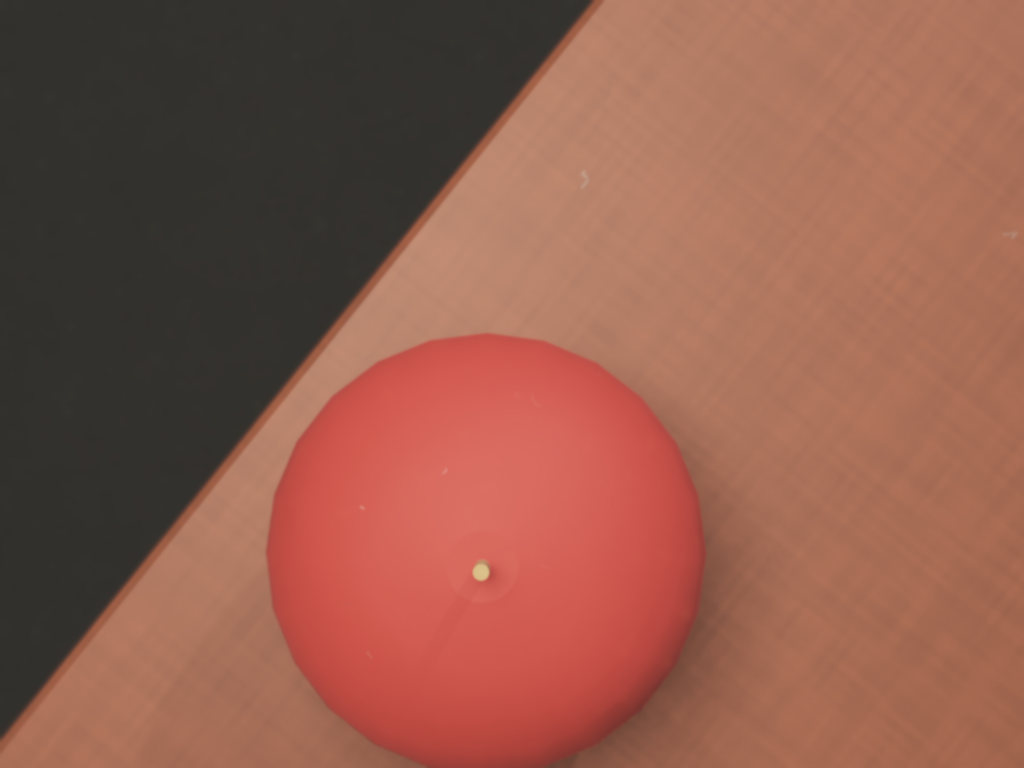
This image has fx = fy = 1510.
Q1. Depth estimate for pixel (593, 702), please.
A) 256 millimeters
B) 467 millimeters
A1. A) 256 millimeters

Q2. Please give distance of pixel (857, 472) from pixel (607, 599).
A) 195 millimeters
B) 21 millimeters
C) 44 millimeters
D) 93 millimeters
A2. D) 93 millimeters

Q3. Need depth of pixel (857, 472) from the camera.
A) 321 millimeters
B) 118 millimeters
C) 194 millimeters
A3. A) 321 millimeters

